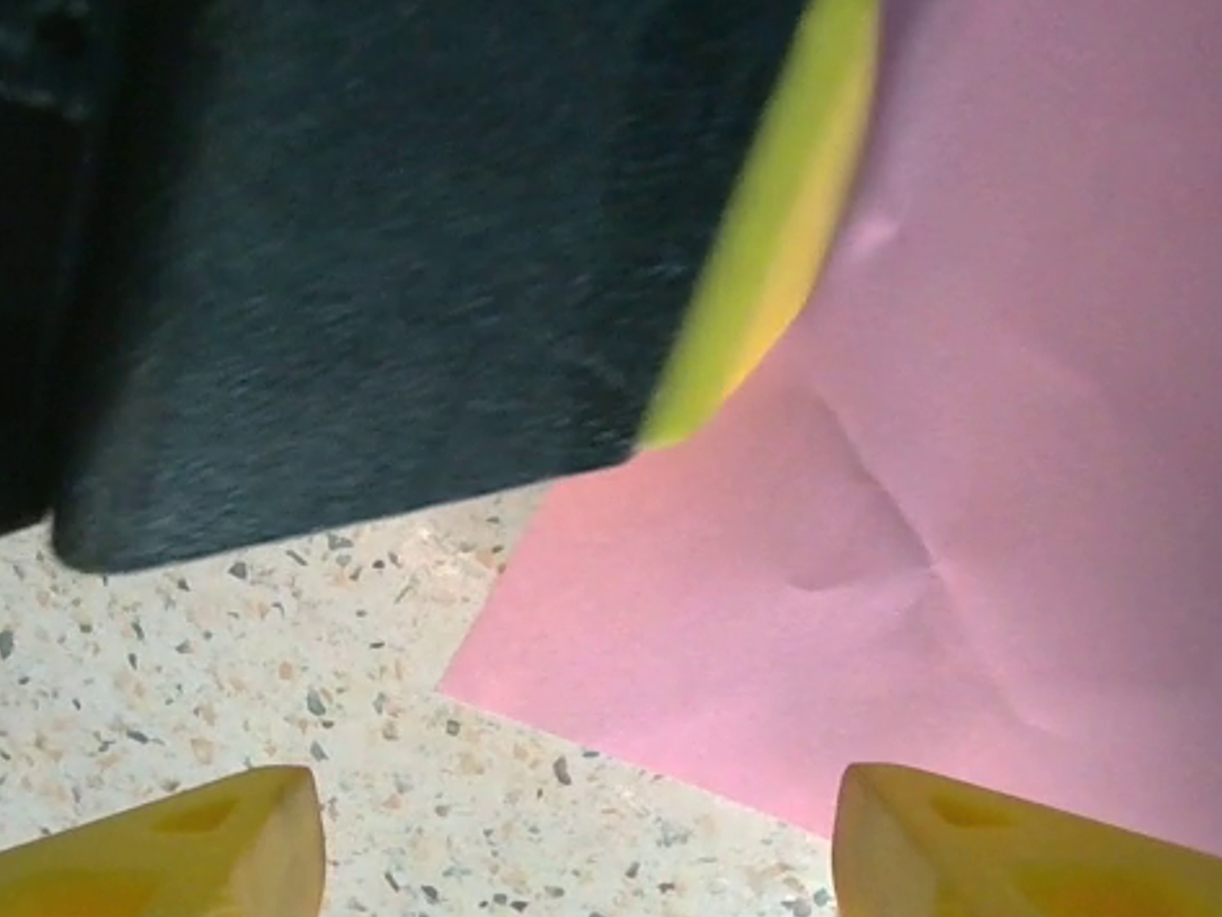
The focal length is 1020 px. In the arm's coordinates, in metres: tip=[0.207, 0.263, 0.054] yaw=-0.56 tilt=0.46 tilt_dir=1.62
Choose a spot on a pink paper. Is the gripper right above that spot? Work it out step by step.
Pink paper: at (1032, 528)
Spot straight below the gripper: (666, 670)
Offset right in the picture ≈ 0.045 m
Offset up in the picture ≈ 0.021 m
Picture right, in the arm's axes = (cos(yaw), sin(yaw)) = (cos(-0.56), sin(-0.56)) = (0.847, -0.531)
Picture up, in the arm's axes = (-sin(yaw), cos(yaw)) = (0.531, 0.847)
Move = offset right × picture right + offset up × picture up = 0.045 × (0.847, -0.531) + 0.021 × (0.531, 0.847) = (0.049, -0.006) m
Target = tip + move = (0.207, 0.263) + (0.049, -0.006) = (0.256, 0.257) m
Distance to move = √(0.049² + (-0.006)²) = 0.049 m
Lined up (within 0.02 m)? 0.049 ≥ 0.02, so no
